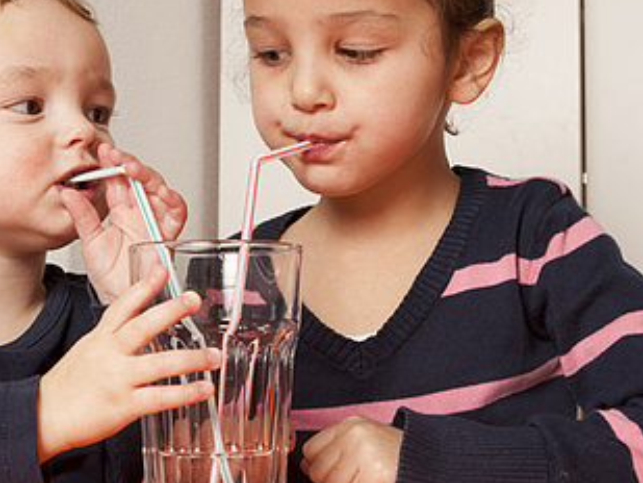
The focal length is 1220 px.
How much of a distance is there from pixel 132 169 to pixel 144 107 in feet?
3.24

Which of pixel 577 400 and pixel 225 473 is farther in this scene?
pixel 577 400

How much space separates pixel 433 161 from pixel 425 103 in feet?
0.49

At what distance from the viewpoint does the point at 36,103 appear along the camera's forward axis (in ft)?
3.57

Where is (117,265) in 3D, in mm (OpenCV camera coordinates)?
(-183, 22, 1087)

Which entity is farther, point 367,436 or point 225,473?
point 367,436

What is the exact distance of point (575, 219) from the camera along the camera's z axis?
1.23 m

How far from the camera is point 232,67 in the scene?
215 cm

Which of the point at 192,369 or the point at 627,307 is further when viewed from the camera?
the point at 627,307

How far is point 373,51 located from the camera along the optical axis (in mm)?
1171

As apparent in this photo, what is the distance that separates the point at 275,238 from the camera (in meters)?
1.40

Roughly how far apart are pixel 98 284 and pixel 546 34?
4.03 ft

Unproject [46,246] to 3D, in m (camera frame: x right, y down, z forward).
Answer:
(-0.25, 0.00, 1.11)

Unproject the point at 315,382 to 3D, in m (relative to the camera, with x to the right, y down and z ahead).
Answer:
(-0.01, 0.14, 1.25)

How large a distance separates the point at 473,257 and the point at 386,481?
0.45 m

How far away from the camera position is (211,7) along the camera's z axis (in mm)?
2198

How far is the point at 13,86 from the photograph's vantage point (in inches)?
42.2

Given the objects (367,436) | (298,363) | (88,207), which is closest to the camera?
(367,436)

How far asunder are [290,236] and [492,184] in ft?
0.79

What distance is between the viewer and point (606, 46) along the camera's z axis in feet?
6.96

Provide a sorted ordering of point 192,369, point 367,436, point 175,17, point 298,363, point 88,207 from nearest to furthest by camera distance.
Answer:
point 192,369, point 367,436, point 88,207, point 298,363, point 175,17

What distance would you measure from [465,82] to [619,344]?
358 mm

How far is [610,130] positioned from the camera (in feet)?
6.96
